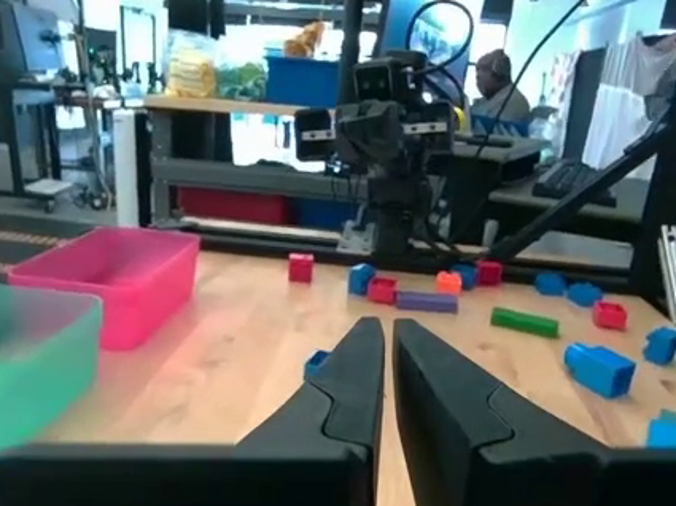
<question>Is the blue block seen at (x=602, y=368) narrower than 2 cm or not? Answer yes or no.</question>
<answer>No</answer>
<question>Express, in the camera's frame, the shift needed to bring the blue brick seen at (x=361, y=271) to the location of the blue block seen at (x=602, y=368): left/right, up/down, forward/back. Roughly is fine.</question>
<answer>Right: 21 cm, down: 8 cm and back: 18 cm</answer>
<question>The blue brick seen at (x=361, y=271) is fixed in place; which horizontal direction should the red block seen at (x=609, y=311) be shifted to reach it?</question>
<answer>Left</answer>
